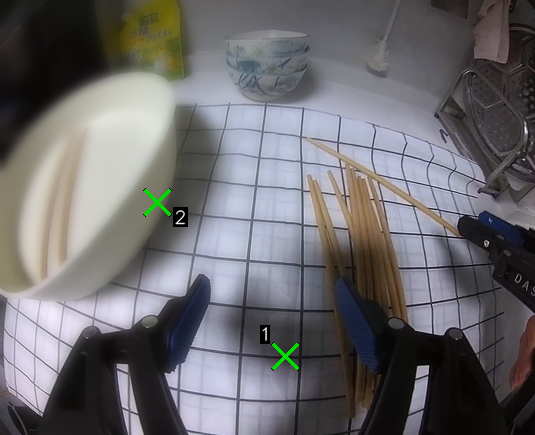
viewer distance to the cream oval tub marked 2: 170mm
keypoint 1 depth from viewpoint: 151mm
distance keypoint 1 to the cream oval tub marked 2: 161mm
